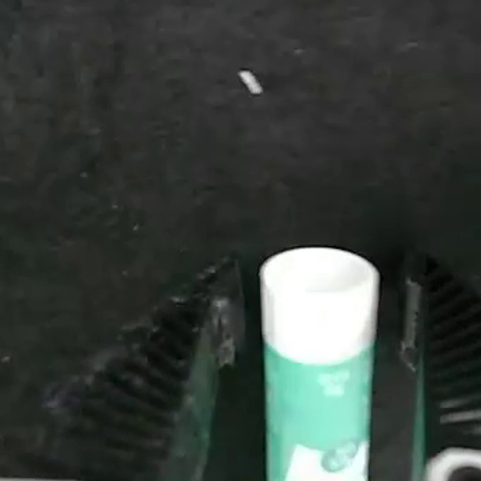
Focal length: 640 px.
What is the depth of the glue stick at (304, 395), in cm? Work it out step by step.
True size ≈ 2.0 cm
Opposite edges: (266, 395), (370, 395)
Size in pixels = 370 − 266 = 104 px
Distance = focal length × true size ÷ size in pixels = 640 × 2.0 ÷ 104 = 12.3 cm
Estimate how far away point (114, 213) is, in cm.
11.5
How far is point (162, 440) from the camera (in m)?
0.09
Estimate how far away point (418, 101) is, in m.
0.12
